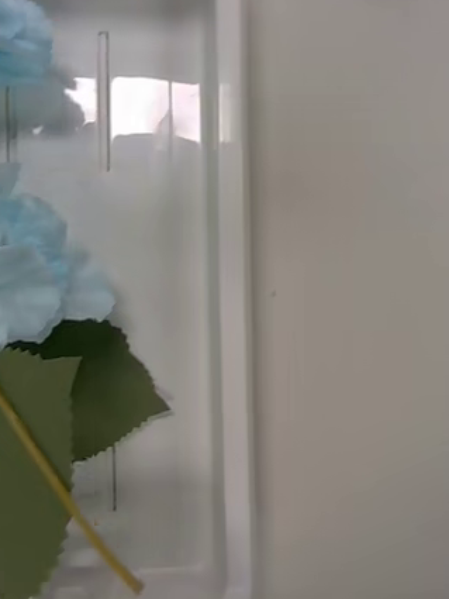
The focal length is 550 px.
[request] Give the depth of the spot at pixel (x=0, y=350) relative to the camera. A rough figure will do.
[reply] about 0.22 m
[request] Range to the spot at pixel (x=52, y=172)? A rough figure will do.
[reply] about 0.30 m
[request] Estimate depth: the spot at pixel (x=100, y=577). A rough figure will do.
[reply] about 0.28 m
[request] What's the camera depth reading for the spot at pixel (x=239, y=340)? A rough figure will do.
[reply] about 0.27 m
